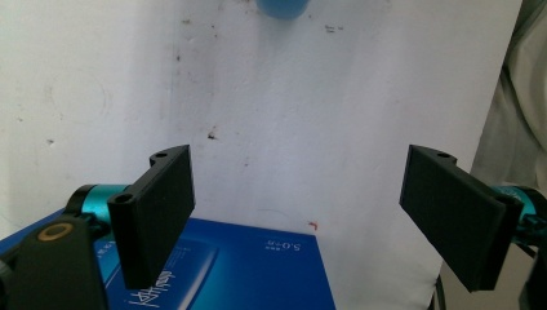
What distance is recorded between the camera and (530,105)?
1.165 ft

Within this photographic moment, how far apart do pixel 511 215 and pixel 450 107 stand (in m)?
0.237

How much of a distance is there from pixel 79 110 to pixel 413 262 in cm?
37.0

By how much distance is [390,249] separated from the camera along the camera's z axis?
296 millimetres

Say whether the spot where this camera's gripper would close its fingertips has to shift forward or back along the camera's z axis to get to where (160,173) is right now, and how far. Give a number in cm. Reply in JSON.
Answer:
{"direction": "back", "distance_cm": 3.1}

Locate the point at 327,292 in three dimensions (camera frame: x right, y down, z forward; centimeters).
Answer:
(3.9, 10.1, 20.6)

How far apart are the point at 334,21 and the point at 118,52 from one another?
195 mm

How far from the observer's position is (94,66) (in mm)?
252

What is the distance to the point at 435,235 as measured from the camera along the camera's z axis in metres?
0.088

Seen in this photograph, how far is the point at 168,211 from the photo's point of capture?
0.085 metres

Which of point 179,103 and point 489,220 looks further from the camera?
point 179,103

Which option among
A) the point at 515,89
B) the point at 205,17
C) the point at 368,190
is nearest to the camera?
the point at 205,17

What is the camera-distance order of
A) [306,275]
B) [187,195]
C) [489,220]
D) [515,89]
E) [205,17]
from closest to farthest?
[489,220] < [187,195] < [306,275] < [205,17] < [515,89]

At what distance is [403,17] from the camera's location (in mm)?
246

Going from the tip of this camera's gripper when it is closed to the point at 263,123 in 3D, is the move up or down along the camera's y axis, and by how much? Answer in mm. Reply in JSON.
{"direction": "up", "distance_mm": 37}

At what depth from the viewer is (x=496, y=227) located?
65 millimetres

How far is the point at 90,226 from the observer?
0.235 ft

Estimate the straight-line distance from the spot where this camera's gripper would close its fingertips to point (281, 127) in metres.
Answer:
0.156

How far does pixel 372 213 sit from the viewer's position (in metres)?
0.286

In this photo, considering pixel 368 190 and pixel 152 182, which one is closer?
pixel 152 182

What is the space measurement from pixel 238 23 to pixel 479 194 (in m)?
0.231

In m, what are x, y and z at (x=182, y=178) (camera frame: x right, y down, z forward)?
(-0.032, 0.008, 0.098)

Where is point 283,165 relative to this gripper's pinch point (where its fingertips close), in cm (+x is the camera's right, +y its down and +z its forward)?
(0.0, 0.3, 16.1)

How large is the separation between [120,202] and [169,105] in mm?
208

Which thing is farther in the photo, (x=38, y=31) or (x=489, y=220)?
(x=38, y=31)

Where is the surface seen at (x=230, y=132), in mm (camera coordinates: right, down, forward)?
(-41, -22, 266)

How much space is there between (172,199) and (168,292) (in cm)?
12.6
